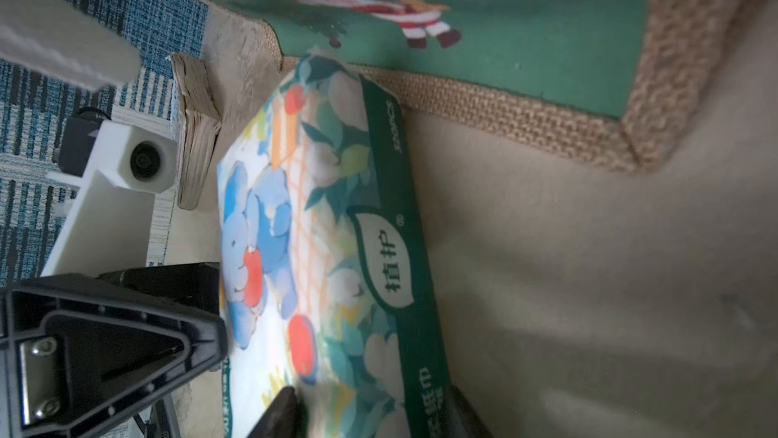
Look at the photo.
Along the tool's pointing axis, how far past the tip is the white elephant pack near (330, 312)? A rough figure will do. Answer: 10 mm
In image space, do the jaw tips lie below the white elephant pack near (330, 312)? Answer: yes
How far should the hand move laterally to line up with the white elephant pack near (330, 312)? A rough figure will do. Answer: 12 mm left
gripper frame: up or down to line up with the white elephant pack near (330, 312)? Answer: up
